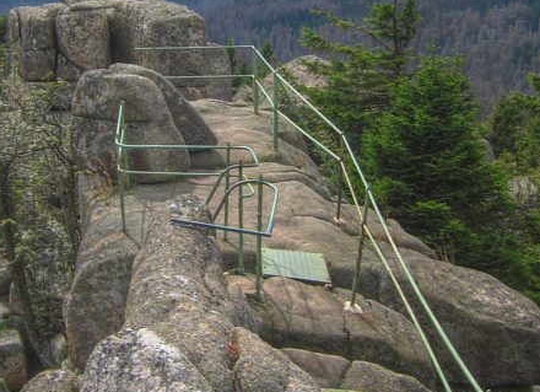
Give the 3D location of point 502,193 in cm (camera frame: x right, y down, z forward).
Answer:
(617, -8, 1822)

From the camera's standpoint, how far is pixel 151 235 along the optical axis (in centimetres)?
721

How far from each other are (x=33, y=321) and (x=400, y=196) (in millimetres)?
10362

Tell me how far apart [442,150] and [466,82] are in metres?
4.66

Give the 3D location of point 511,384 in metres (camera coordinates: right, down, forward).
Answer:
(3.50, 2.72, 10.09)

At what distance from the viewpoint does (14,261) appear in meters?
16.1

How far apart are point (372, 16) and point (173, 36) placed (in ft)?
31.0

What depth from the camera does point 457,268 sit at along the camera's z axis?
10765 millimetres

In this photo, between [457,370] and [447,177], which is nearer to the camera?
[457,370]

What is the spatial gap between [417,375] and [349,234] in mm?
3323

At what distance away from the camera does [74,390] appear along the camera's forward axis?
628 cm

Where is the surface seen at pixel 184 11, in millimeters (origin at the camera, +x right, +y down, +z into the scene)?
(-2639, -5696, 20578)

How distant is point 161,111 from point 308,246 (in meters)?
3.79

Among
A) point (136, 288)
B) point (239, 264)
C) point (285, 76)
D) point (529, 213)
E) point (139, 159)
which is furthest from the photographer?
point (285, 76)

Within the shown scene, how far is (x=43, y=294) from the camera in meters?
18.3

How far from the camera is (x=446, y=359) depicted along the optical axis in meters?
9.62

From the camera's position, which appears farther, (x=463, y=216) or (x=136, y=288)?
(x=463, y=216)

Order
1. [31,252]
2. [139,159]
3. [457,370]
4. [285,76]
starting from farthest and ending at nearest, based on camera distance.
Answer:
[285,76] → [31,252] → [139,159] → [457,370]

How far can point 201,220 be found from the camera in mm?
7479

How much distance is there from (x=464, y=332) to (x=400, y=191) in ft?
26.5

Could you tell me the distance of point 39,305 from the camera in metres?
18.4

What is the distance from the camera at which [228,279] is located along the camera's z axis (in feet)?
27.1

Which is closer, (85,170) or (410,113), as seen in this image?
(85,170)
